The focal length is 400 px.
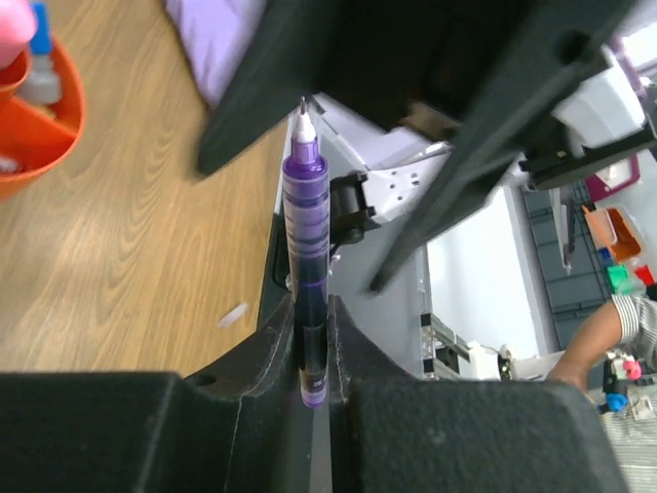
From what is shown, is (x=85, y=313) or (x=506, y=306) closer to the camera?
(x=85, y=313)

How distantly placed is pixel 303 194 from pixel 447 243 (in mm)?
2603

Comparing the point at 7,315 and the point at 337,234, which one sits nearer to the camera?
the point at 7,315

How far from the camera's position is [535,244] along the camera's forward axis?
2.306m

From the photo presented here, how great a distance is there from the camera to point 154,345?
39.0 centimetres

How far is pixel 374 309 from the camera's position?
0.781 m

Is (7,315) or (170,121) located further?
(170,121)

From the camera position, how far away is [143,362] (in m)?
0.376

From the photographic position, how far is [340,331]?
10.4 centimetres

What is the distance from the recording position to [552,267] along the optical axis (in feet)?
7.253

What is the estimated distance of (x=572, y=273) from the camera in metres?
2.141

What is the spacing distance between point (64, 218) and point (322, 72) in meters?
0.305

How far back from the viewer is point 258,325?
0.513 m

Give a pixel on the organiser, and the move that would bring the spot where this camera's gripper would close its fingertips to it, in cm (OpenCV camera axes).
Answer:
(56, 114), offset (-20.2, -12.3, 15.3)

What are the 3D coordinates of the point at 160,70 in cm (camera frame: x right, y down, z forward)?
(-21.0, -22.2, 49.0)

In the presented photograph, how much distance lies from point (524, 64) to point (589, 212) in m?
2.542

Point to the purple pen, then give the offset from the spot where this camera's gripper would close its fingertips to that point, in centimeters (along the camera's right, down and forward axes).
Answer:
(306, 248), offset (0.0, -2.0, -5.2)

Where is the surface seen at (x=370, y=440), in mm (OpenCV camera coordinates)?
(3, 15, 32)

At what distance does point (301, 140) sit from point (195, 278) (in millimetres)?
408
